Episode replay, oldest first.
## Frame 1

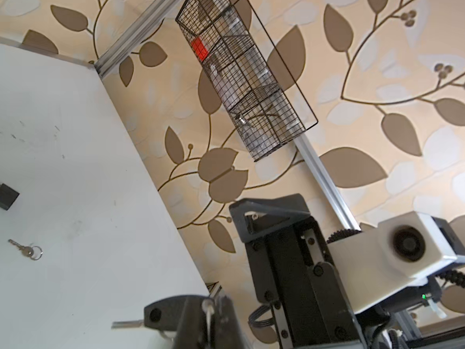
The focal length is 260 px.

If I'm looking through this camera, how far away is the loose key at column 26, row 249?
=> about 38.7 centimeters
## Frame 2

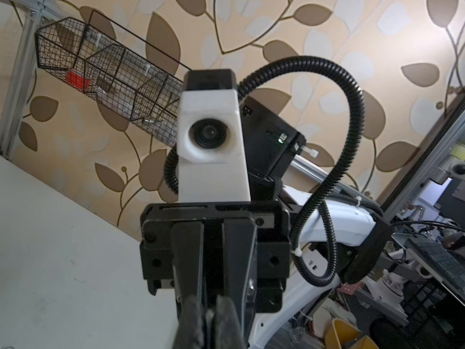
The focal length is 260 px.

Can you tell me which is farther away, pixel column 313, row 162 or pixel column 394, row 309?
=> pixel column 394, row 309
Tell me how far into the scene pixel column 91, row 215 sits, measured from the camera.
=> about 71.5 centimeters
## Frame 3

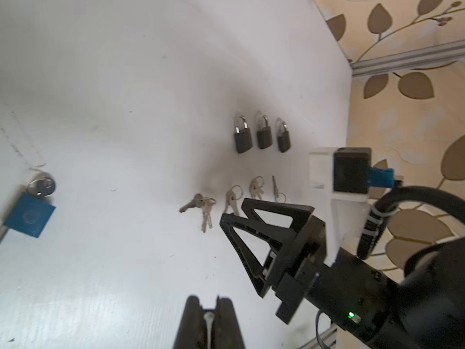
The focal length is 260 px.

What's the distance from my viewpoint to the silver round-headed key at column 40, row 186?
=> about 19.2 centimeters
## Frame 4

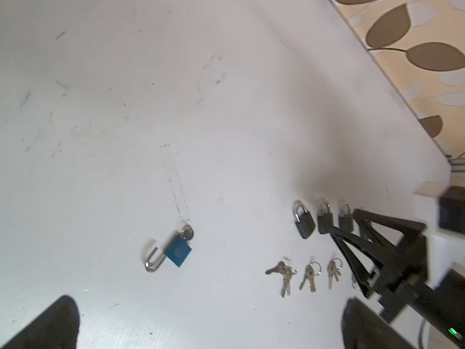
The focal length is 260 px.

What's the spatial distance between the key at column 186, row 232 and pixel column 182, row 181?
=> about 5.8 centimeters
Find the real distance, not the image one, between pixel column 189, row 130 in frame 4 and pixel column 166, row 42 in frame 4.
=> about 10.2 centimeters
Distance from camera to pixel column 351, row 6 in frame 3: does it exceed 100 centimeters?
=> nope
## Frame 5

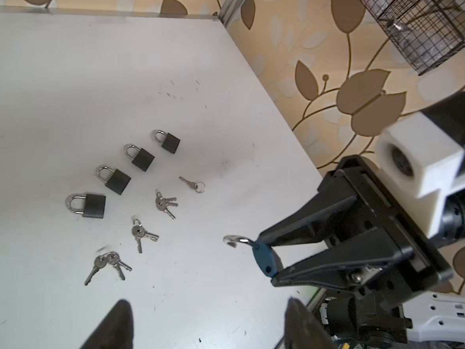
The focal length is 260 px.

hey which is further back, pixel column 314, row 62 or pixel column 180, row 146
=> pixel column 314, row 62
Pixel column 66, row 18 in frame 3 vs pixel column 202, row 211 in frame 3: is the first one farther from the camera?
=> nope
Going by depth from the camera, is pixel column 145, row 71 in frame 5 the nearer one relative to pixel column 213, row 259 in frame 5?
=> nope
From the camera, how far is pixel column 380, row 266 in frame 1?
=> about 20.6 centimeters
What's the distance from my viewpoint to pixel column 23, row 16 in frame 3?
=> about 17.9 centimeters
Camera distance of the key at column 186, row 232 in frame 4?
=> about 31.7 centimeters
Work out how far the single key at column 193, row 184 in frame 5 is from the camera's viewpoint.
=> about 49.9 centimeters
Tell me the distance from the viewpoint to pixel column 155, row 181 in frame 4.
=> about 29.6 centimeters
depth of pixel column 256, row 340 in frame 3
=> about 45.7 centimeters
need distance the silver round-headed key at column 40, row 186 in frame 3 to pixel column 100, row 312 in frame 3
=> about 12.3 centimeters
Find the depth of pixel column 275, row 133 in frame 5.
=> about 70.5 centimeters
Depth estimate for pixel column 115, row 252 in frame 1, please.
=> about 52.9 centimeters
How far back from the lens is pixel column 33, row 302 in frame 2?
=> about 46.3 centimeters
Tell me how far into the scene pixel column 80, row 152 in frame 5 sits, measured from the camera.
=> about 40.6 centimeters
